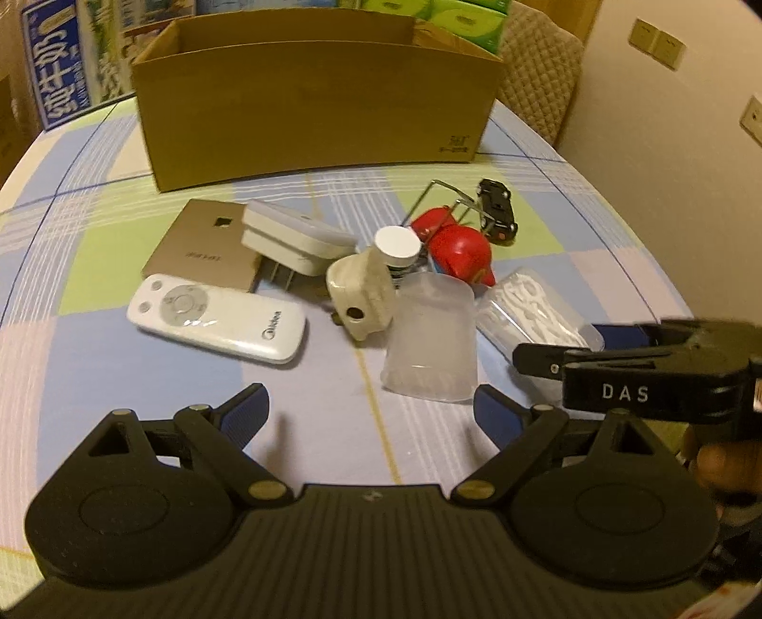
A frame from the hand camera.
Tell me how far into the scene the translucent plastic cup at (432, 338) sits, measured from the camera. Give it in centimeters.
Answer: About 21.1 cm
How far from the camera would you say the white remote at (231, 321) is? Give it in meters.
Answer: About 0.196 m
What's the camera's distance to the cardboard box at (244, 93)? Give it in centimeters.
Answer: About 22.9 cm
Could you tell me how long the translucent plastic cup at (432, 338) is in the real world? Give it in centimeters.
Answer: About 7.8 cm
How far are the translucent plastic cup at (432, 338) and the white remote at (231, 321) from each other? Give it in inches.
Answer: About 4.7 in
